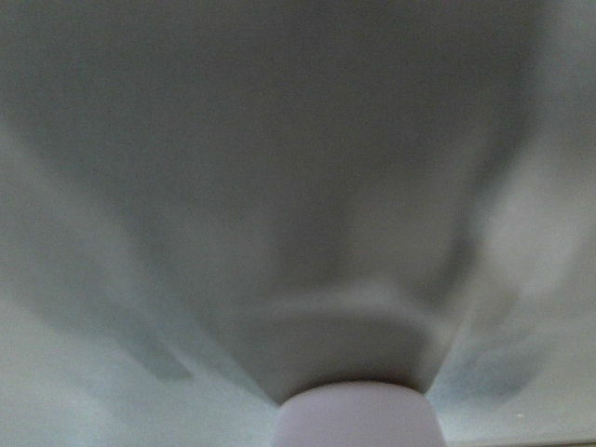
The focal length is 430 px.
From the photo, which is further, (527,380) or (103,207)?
(527,380)

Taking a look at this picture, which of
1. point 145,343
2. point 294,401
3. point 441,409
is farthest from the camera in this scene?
point 441,409

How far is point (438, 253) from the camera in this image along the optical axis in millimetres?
85

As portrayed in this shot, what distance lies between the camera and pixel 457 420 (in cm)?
18.6

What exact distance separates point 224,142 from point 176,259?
3.2 centimetres

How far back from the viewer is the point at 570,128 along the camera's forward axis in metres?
0.062

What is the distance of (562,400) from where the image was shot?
168 mm

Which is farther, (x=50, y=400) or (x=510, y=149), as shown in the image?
(x=50, y=400)

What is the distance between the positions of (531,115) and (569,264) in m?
0.045

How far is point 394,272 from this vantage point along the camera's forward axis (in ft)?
0.296

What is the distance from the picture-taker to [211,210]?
7.5cm

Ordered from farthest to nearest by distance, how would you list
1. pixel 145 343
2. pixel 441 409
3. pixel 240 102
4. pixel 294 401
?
1. pixel 441 409
2. pixel 294 401
3. pixel 145 343
4. pixel 240 102

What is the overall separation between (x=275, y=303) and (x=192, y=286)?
19 millimetres

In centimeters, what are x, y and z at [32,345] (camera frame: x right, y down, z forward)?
(-7.2, 3.3, 11.5)

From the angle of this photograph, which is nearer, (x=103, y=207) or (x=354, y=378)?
(x=103, y=207)

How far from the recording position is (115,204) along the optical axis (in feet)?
0.240

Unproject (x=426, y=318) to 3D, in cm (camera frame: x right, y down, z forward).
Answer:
(3.2, 2.4, 10.6)

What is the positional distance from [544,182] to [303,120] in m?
0.042

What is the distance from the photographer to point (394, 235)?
0.081m

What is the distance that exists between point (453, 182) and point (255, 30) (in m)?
0.040

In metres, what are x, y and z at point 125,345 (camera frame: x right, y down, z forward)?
(-0.047, 0.033, 0.116)

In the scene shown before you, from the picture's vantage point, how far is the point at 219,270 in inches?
3.49
